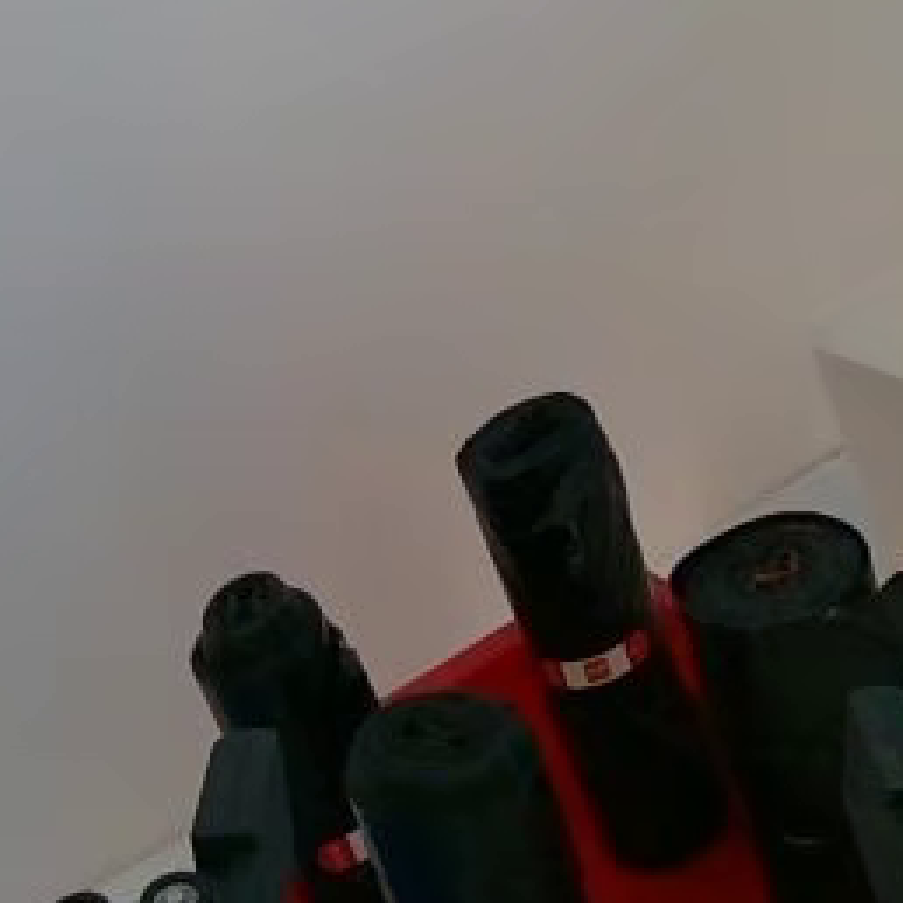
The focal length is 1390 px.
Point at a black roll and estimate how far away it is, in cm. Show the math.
Position in the image: (540, 470)
Edge pixels: (537, 656), (651, 612)
Span in pixels = √((651 − 537)² + (656 − 612)²) = 122 px
True span ≈ 3.7 cm
Distance = focal length × true span ÷ span in pixels = 1390 × 3.7 ÷ 122 = 42.2 cm
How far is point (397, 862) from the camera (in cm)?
27.9
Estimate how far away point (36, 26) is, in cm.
46.6
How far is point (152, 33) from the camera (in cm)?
48.4
